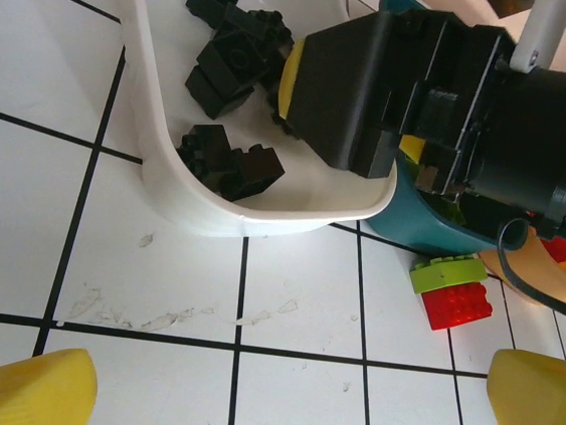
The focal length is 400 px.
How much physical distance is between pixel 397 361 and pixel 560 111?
21.1 cm

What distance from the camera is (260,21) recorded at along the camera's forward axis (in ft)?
0.999

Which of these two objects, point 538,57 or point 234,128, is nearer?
point 538,57

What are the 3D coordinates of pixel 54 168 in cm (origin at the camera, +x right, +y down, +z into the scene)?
(-12.1, -2.3, 21.1)

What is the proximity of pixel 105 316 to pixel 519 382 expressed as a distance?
0.598ft

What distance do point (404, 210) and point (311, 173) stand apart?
7.6cm

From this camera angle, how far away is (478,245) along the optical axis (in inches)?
12.12

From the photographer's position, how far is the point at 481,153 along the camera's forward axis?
0.161m

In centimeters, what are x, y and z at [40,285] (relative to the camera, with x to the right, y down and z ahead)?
(-11.5, 3.5, 18.7)

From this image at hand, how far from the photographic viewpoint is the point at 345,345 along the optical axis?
27.3 cm

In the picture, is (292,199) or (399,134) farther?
(292,199)

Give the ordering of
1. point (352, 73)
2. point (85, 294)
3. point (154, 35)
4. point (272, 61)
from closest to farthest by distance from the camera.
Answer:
point (352, 73) → point (85, 294) → point (154, 35) → point (272, 61)

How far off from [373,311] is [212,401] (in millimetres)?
140

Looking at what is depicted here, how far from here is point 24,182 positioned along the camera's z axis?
0.200m

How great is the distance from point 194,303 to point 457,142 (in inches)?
6.29

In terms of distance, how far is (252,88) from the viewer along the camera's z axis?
273 mm

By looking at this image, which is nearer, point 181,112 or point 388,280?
point 181,112

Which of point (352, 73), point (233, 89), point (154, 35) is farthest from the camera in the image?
point (154, 35)

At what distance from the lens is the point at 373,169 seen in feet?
0.531

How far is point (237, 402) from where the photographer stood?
0.713ft

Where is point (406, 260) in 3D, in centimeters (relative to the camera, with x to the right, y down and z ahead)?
(10.6, 4.2, 34.0)

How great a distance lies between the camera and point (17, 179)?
19.9 cm

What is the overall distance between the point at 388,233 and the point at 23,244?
245 millimetres
